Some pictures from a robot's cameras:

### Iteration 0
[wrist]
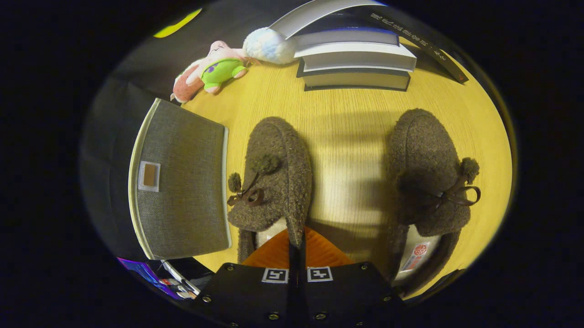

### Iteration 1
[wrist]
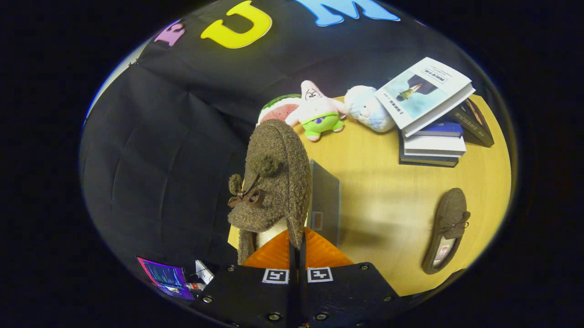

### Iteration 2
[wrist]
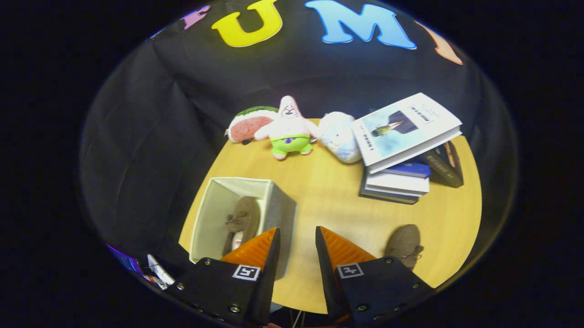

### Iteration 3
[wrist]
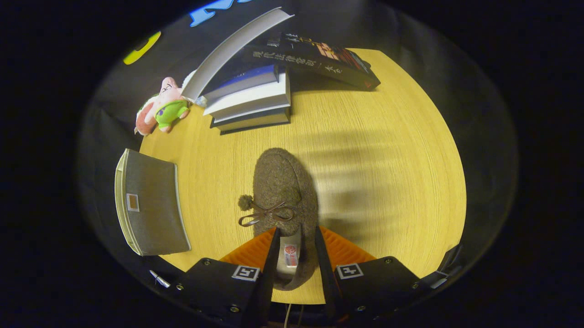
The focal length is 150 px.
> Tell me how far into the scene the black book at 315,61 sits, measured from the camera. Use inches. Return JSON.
{"result_in": 7.0}
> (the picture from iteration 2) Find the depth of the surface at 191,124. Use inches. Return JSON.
{"result_in": 31.4}
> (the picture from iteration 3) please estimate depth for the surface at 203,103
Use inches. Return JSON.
{"result_in": 11.7}
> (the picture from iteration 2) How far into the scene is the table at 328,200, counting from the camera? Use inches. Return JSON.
{"result_in": 15.9}
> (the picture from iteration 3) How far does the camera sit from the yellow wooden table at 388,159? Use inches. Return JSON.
{"result_in": 8.0}
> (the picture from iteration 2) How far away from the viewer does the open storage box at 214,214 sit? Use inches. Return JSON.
{"result_in": 13.7}
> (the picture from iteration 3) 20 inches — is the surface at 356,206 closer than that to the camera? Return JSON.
{"result": true}
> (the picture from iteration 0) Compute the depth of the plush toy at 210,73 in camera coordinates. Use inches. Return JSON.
{"result_in": 10.4}
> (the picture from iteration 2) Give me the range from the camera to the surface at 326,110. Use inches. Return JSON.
{"result_in": 25.7}
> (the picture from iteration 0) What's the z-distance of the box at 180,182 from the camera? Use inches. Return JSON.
{"result_in": 6.6}
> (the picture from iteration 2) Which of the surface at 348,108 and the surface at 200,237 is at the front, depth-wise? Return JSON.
{"result": "surface at 200,237"}
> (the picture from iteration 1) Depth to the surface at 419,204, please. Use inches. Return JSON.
{"result_in": 10.3}
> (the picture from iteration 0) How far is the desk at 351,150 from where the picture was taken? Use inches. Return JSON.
{"result_in": 7.0}
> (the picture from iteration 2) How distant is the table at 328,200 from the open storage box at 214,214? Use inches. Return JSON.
{"result_in": 12.6}
